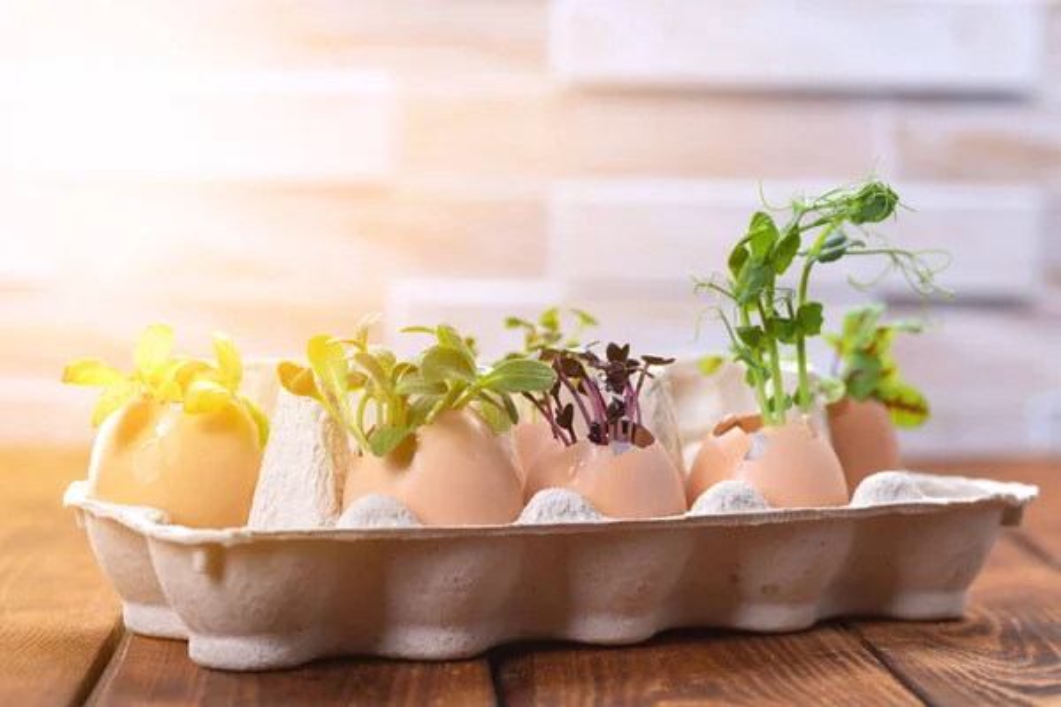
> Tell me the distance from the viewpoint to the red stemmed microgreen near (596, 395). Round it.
Estimated at 54 cm.
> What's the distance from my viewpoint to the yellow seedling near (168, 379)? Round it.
Approximately 55 cm.
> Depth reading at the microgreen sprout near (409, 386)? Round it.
Around 51 cm.
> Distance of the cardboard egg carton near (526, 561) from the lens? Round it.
Roughly 53 cm.
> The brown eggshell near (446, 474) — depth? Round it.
The camera is 51 cm from the brown eggshell near (446, 474).
